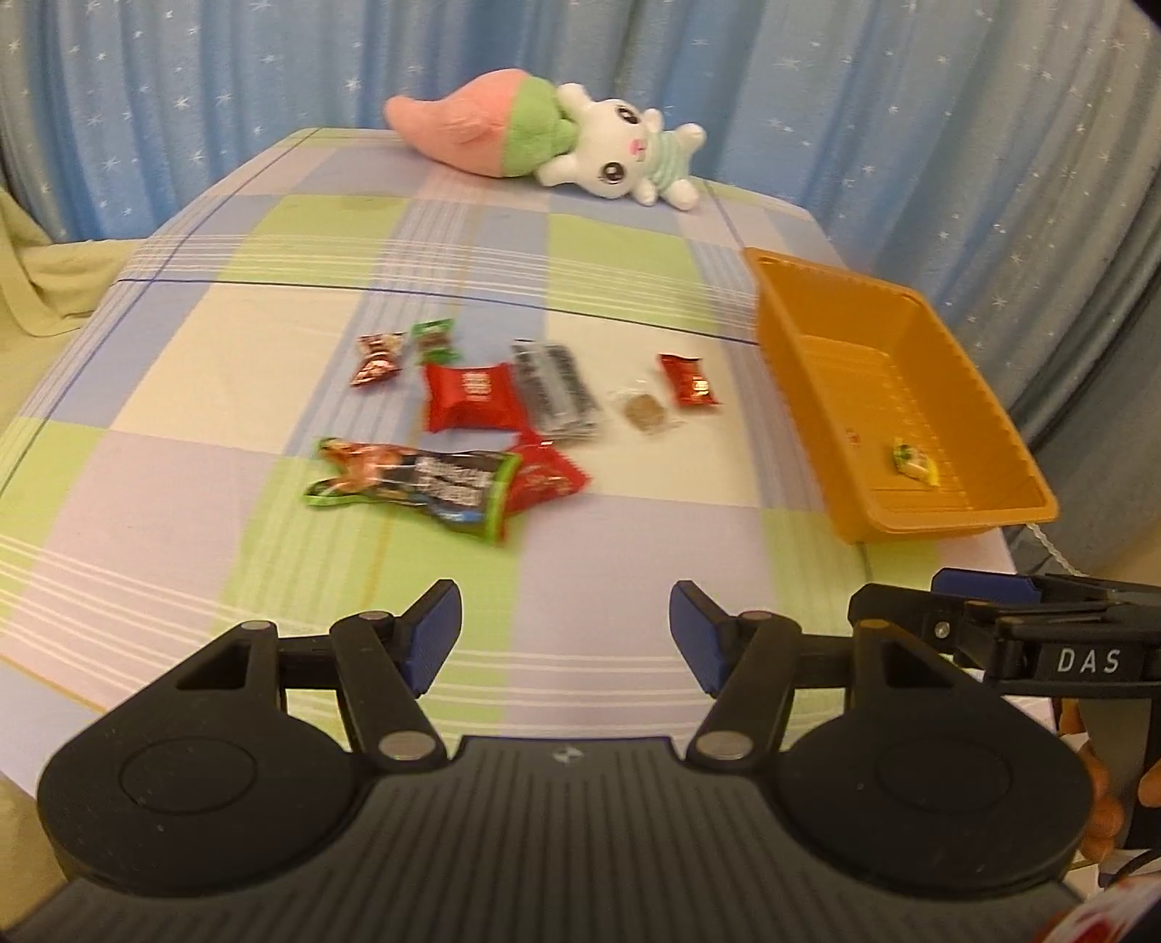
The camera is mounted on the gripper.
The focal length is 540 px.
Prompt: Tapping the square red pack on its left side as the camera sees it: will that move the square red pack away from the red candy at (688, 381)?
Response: no

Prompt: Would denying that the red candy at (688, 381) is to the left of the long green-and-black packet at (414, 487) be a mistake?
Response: no

